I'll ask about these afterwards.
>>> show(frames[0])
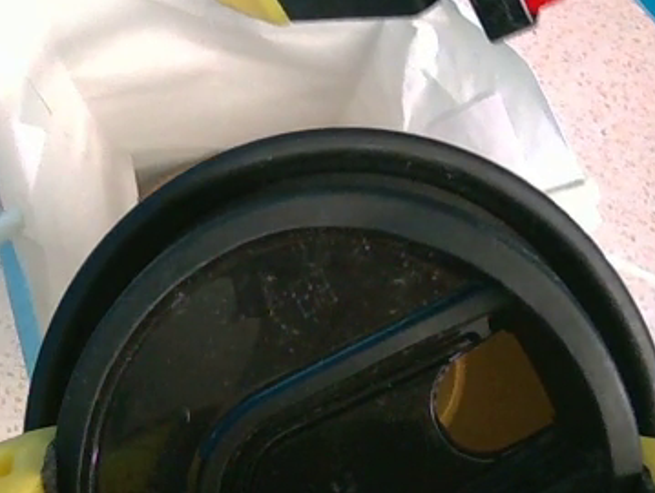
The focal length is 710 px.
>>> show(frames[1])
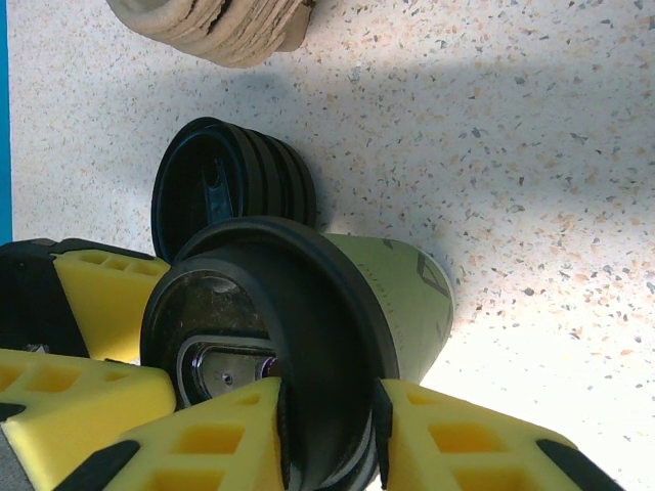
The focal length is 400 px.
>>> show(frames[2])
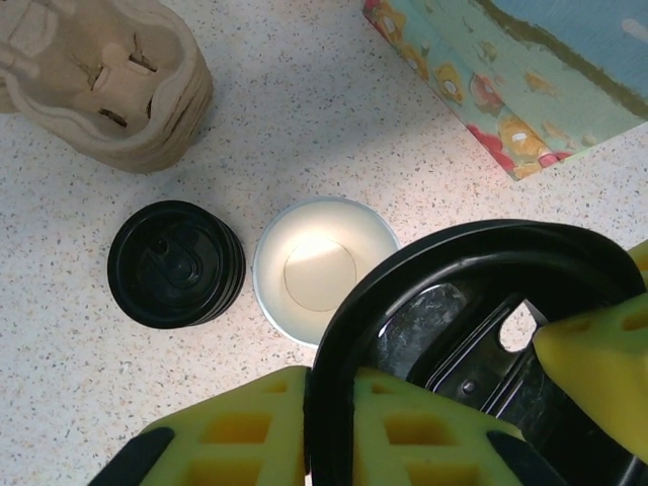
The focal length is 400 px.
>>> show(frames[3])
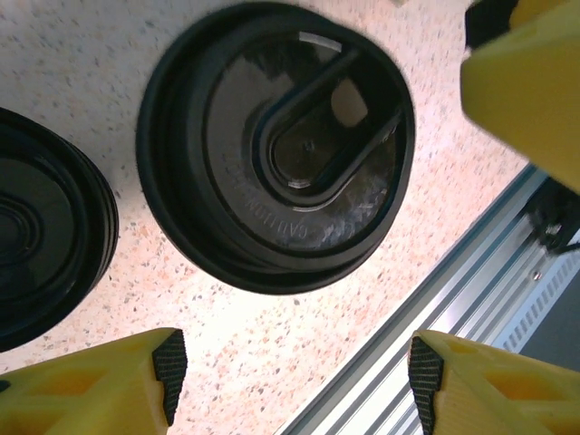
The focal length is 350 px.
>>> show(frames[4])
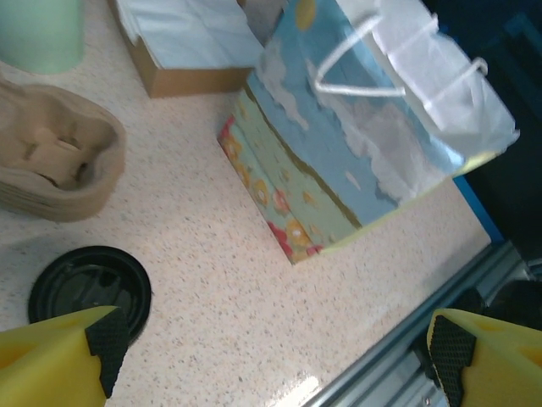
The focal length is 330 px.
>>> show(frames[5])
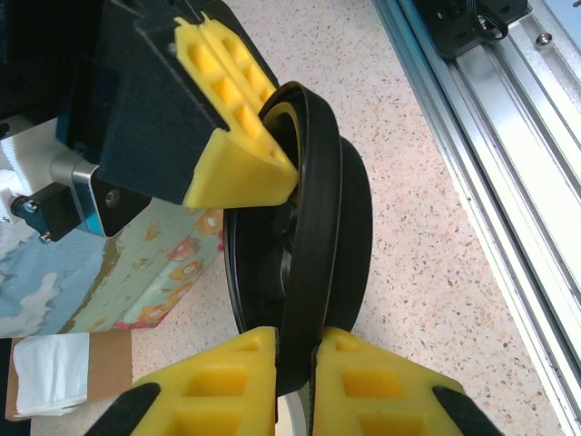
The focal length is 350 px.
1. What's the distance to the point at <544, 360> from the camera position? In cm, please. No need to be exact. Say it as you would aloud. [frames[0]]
Eight centimetres
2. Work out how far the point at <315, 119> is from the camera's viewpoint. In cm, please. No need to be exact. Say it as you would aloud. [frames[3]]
Ten centimetres
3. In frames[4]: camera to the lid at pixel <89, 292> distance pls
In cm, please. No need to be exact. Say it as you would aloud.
Twenty-eight centimetres
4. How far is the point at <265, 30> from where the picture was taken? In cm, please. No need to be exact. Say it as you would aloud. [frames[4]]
Sixty-two centimetres
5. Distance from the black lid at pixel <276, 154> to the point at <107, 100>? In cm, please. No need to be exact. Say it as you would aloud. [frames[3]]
Fourteen centimetres
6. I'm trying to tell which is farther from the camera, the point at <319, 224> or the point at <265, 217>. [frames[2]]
The point at <265, 217>
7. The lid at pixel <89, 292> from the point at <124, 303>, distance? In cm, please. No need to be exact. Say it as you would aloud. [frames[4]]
Three centimetres
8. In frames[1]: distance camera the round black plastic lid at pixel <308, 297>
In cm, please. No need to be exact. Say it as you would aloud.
Nine centimetres
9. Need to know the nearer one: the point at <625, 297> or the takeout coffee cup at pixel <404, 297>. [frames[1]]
The takeout coffee cup at pixel <404, 297>
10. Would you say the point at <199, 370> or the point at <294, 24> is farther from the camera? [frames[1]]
The point at <294, 24>
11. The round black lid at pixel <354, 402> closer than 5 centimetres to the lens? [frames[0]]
No
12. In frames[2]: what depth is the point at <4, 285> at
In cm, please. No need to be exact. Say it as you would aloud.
Thirty-two centimetres
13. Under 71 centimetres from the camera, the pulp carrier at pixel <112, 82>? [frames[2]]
Yes
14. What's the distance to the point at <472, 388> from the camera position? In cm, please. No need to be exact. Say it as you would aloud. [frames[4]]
Seven centimetres
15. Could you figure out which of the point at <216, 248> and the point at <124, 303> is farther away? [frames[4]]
The point at <216, 248>
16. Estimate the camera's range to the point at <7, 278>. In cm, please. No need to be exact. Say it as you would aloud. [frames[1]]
Sixteen centimetres
